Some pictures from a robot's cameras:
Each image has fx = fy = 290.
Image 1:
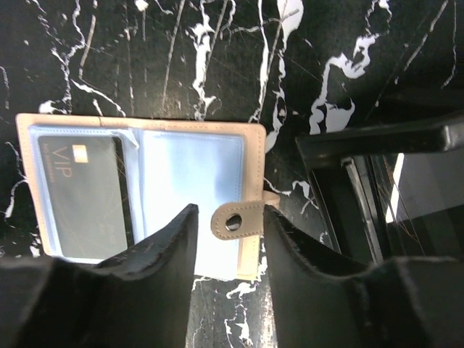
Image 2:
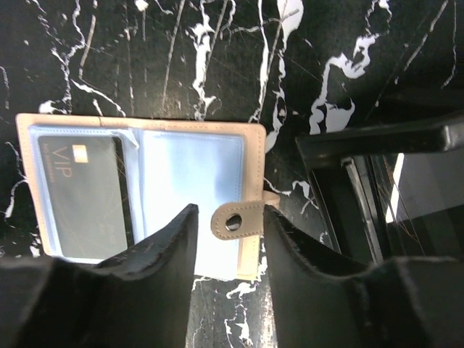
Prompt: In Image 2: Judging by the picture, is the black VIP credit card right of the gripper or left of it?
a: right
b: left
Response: b

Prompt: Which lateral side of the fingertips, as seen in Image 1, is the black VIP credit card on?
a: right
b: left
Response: b

